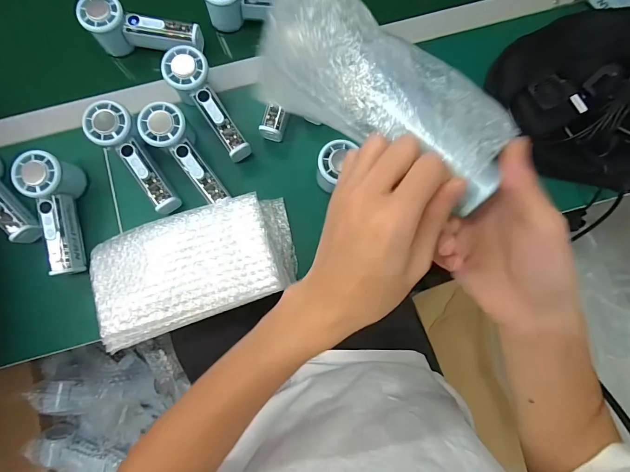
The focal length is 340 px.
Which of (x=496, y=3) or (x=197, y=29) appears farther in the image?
(x=496, y=3)

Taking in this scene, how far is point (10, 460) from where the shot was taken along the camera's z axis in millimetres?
828

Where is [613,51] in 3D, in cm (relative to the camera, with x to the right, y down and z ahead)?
(40.3, -25.0, 46.0)

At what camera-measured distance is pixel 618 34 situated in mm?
470

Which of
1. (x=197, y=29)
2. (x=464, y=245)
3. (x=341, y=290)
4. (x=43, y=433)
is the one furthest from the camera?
(x=43, y=433)

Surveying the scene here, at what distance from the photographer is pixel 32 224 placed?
43.9cm

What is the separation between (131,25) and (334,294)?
1.560 feet

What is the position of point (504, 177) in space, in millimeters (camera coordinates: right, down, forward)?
(121, -37, 218)

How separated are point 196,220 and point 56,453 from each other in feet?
2.129

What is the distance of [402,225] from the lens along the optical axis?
18.9 cm

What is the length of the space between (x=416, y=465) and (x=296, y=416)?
0.153 m

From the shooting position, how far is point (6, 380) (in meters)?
0.790

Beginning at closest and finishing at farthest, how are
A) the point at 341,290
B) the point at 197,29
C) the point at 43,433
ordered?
the point at 341,290
the point at 197,29
the point at 43,433

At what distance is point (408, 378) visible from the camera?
1.465ft

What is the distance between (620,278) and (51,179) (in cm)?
90.5

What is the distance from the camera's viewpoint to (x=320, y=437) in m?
0.334

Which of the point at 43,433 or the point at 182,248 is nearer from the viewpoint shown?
the point at 182,248

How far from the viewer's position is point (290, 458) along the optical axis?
30.9 centimetres

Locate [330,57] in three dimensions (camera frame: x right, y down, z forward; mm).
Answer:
(11, -123, 234)

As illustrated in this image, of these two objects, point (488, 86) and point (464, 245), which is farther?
point (488, 86)

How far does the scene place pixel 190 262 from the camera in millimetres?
410

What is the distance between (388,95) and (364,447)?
0.303 meters

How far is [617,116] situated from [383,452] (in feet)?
1.579
